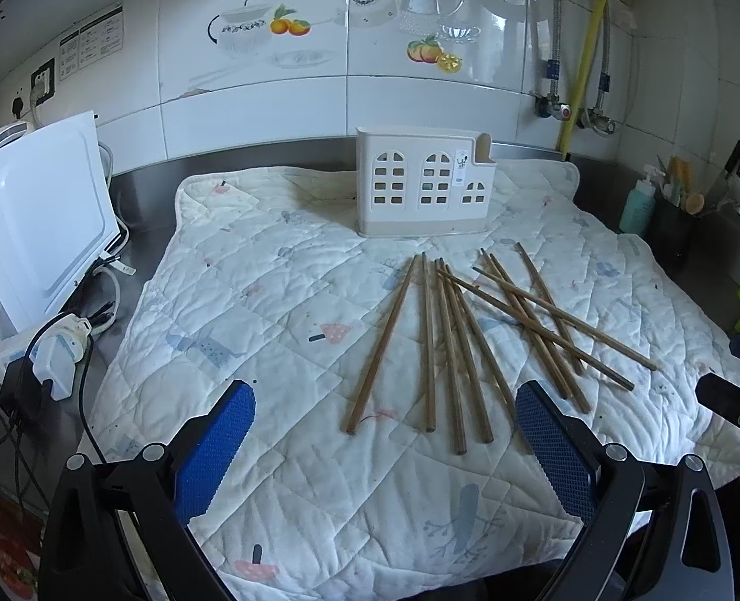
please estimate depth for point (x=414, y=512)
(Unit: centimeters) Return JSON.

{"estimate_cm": 16.2}

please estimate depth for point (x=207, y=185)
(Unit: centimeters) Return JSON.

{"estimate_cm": 46.8}

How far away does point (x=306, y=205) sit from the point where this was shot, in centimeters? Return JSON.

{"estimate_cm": 51.3}

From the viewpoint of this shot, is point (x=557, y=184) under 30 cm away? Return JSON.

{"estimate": false}

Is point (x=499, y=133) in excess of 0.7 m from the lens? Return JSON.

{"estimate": false}

